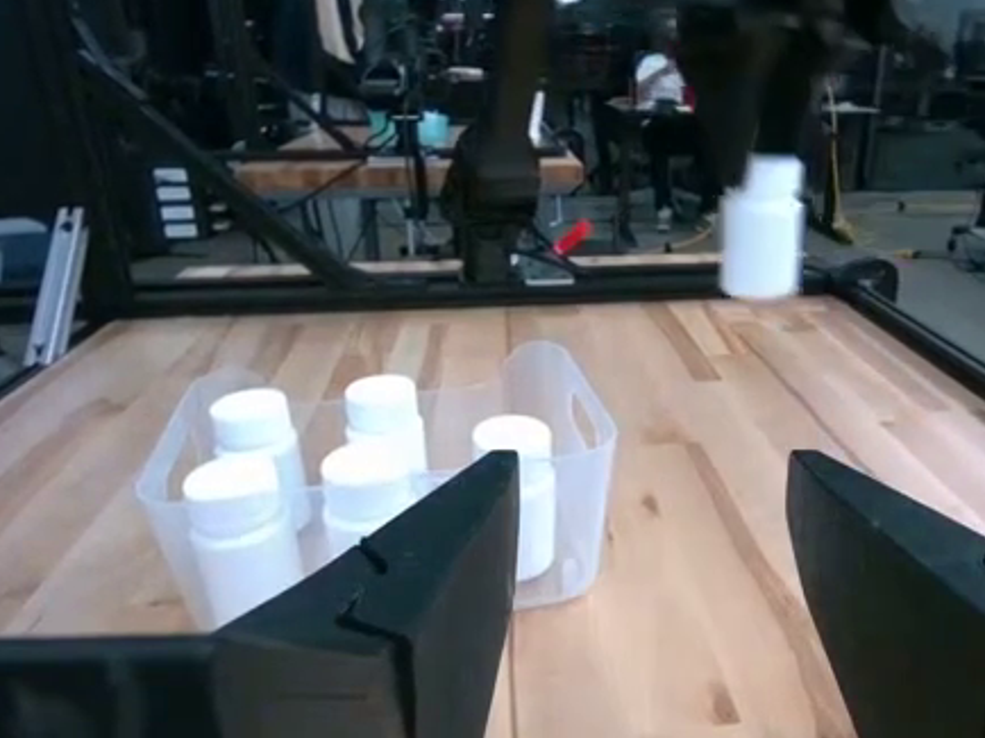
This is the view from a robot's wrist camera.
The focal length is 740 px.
Which way and how far, horizontally and vertically, to line the fingers up with the bottle at (243, 537) (centimeters)?
left by 14.7 centimetres; down by 10.4 centimetres

Check whether the round cap at (248, 414) sits less than 10 centimetres away from the jaw tips.
no

What's the depth to the bottle at (243, 537) (centimeters)?
28.3 centimetres

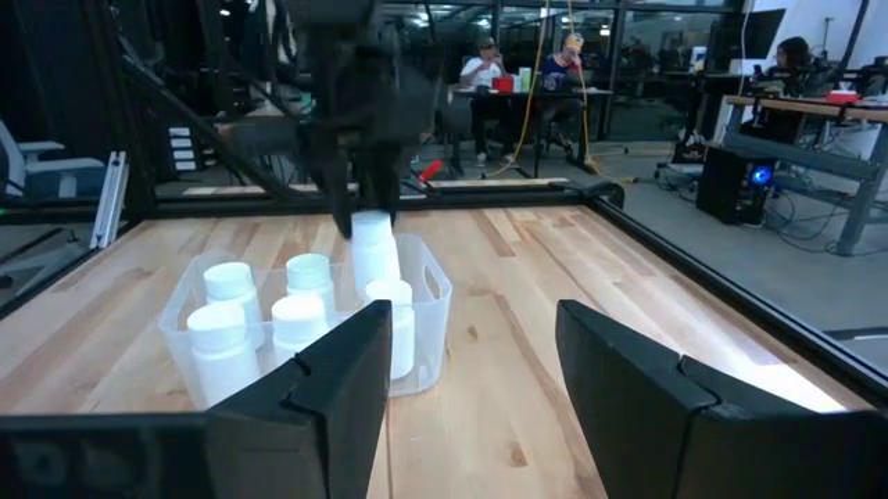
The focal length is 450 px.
Which way and how far, horizontally and vertically, to line the fingers up with the bottle at (224, 352) (centimeters)?
left by 14.7 centimetres; down by 10.5 centimetres

Check whether the basket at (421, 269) sits less than 20 centimetres away from the jaw tips.
no

What's the depth to the bottle at (224, 352) (centimeters)?
28.3 centimetres

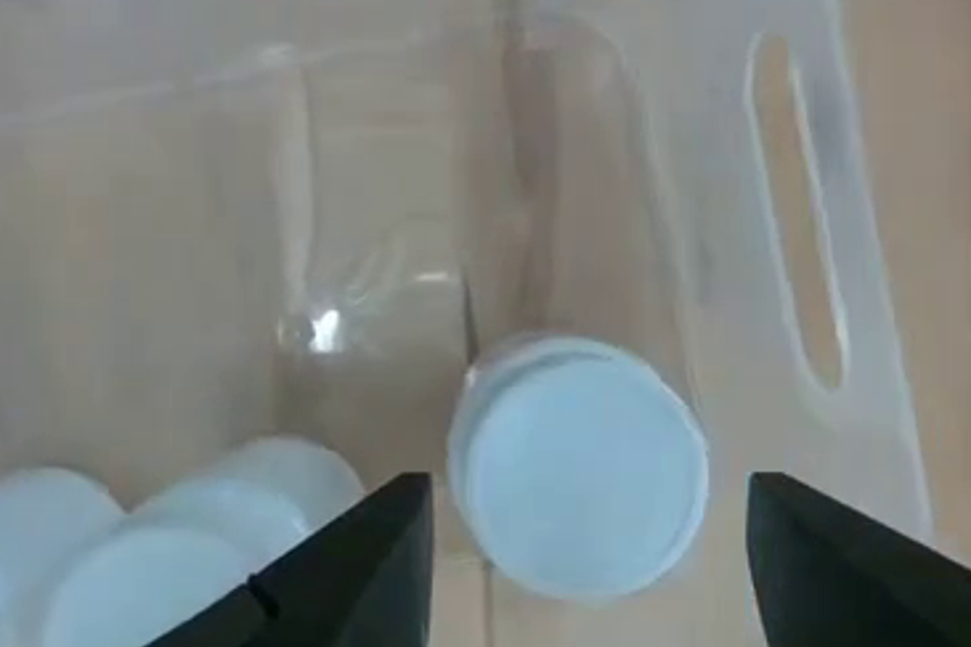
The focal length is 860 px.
Which way and how far, horizontally and vertically, to line the fingers up with the round cap at (577, 457) (centimeters)?
left by 0.3 centimetres; up by 0.1 centimetres

What's the depth to the round cap at (577, 457) (centimeters)?
12.4 centimetres

